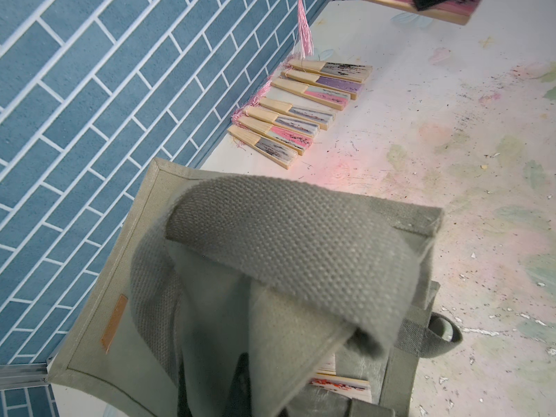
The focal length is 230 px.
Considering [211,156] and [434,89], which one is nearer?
[434,89]

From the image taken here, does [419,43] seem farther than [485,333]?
Yes

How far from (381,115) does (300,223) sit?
18.51 inches

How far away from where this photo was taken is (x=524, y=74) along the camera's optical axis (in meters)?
0.43

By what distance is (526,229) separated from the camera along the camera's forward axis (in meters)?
0.33

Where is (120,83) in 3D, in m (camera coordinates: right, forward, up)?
(-0.281, 0.400, 0.206)

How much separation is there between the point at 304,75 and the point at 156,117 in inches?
13.78

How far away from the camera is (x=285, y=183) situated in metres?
0.08

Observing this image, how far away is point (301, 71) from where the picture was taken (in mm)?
600

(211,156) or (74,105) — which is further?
(211,156)

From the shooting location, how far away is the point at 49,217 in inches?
15.24

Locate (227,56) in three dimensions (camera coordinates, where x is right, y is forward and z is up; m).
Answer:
(-0.117, 0.536, 0.317)

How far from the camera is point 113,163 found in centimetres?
43.8

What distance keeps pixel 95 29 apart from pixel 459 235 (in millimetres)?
607

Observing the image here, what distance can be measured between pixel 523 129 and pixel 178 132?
59.3 cm

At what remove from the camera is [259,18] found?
56.4 cm

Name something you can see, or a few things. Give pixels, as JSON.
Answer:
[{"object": "strap", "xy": [287, 245]}]

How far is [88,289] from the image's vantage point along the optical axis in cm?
49.3
